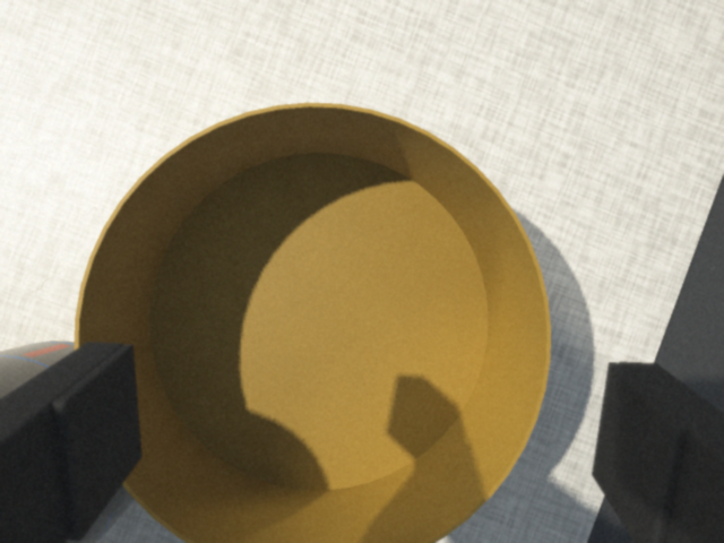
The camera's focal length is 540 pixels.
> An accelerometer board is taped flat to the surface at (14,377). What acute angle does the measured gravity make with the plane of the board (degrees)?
Roughly 0 degrees.
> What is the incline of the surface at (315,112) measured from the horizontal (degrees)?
Roughly 89 degrees.
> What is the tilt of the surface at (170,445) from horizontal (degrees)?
Roughly 89 degrees.
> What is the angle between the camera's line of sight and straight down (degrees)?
Roughly 3 degrees.
